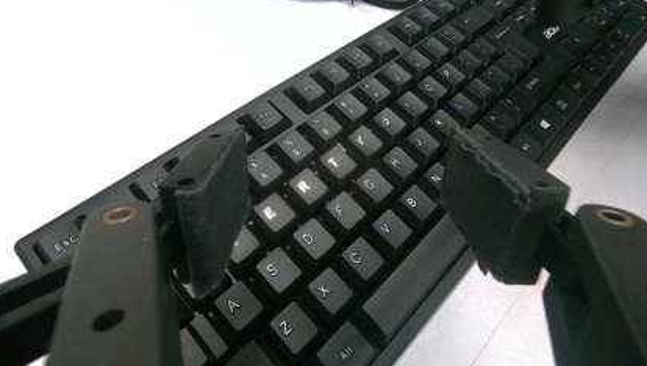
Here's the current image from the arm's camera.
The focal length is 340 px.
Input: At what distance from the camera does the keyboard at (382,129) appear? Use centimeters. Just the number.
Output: 16.9
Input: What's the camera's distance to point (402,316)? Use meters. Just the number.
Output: 0.131
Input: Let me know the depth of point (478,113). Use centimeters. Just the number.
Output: 18.7
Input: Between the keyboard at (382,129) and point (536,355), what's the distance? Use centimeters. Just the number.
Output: 12.3
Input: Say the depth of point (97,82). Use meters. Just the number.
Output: 0.183
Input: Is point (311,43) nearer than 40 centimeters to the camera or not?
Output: Yes
